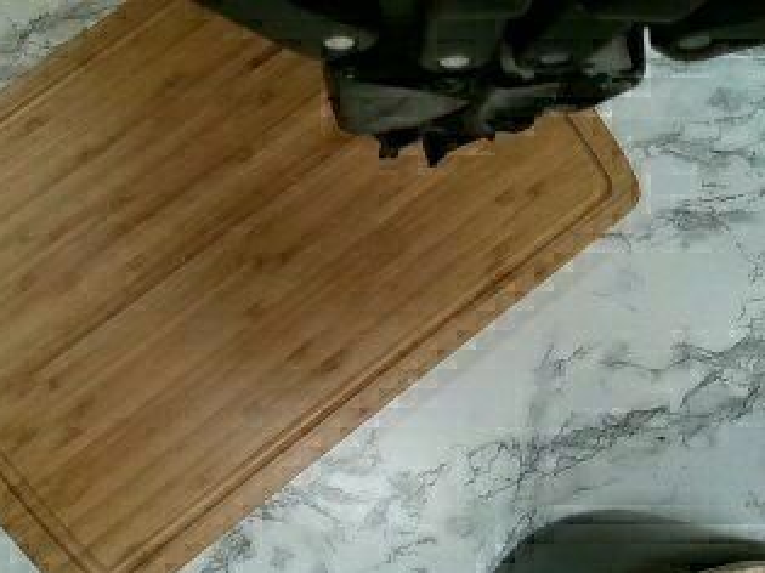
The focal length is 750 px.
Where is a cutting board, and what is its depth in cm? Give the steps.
Position in the image: (219, 316)
Edges: (76, 40), (372, 412)
Size in the image = sqrt((372 - 76)^2 + (412 - 40)^2) = 475 px
Actual size: about 29.3 cm
Depth = focal length * actual size / size in the image = 750 * 29.3 / 475 = 46.3 cm
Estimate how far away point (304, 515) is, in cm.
41.6
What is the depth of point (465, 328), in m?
0.43
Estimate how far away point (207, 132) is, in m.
0.46
